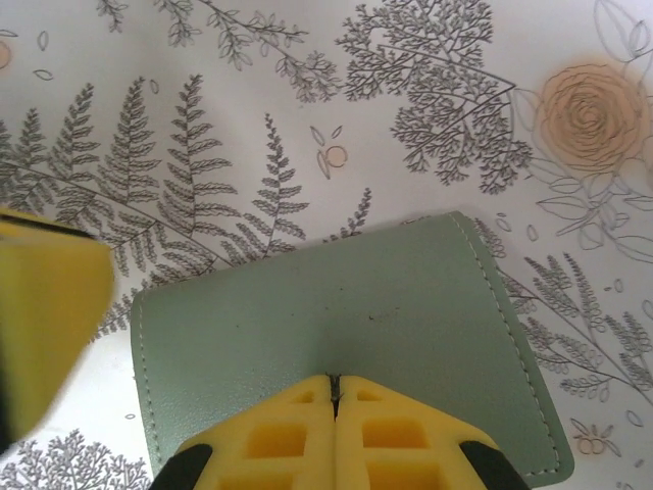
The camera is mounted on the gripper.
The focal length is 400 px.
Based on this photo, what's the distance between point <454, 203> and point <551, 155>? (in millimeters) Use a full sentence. Between point <454, 203> and point <551, 155>, the distance is 38 millimeters.
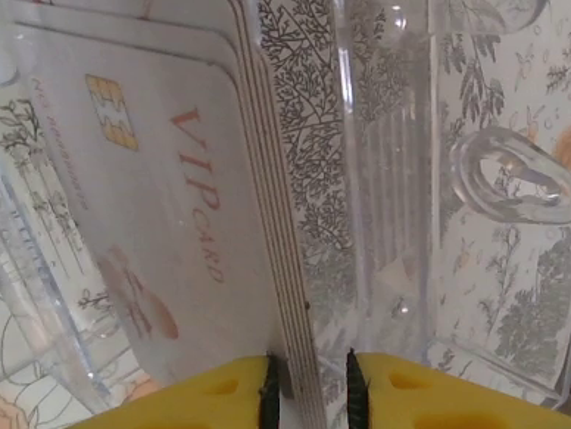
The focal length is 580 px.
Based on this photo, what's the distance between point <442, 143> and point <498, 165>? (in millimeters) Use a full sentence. Between point <442, 143> and point <498, 165>, the distance is 50 millimeters.
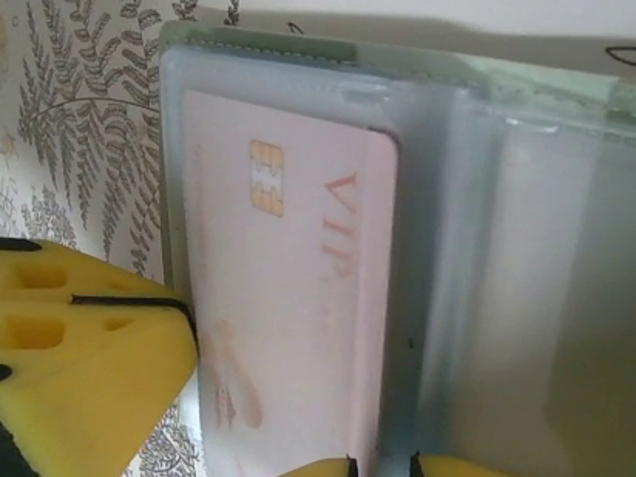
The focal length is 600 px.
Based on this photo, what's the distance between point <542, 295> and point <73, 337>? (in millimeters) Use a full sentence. Between point <542, 295> and point <73, 337>, the distance is 83 millimeters.
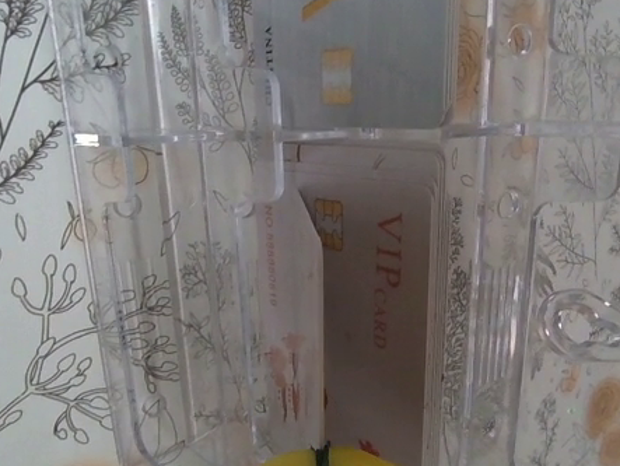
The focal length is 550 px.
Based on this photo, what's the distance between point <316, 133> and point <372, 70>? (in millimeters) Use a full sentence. Between point <316, 133> and point <372, 70>, the distance is 20 millimeters.
